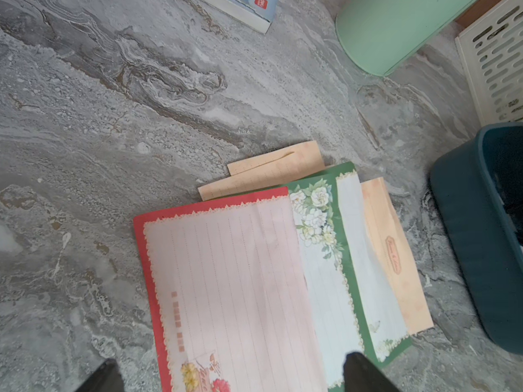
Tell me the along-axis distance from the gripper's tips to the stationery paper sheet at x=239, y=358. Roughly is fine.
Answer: That'd be 8 cm.
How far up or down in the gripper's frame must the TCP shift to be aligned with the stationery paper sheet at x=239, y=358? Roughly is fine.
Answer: Go 11 cm down.
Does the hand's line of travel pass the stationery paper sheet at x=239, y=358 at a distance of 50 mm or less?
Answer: No
